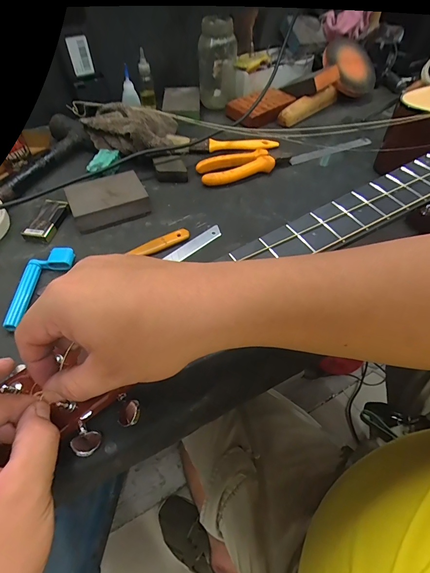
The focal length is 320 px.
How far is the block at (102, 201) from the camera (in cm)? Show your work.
Endpoints: (71, 212), (145, 189)
True size ≈ 10.7 cm
Size in the image = sqrt((145 - 71)^2 + (212 - 189)^2) = 77 px
Depth = focal length * true size / size in the image = 320 * 10.7 / 77 = 44.5 cm
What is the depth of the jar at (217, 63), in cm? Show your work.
Endpoints: (217, 16), (217, 110)
True size ≈ 17.6 cm
Size in the image = 110 - 16 = 94 px
Depth = focal length * true size / size in the image = 320 * 17.6 / 94 = 59.9 cm
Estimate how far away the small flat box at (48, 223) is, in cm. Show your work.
Endpoints: (61, 200), (33, 239)
True size ≈ 6.3 cm
Size in the image = sqrt((61 - 33)^2 + (239 - 200)^2) = 48 px
Depth = focal length * true size / size in the image = 320 * 6.3 / 48 = 42.0 cm
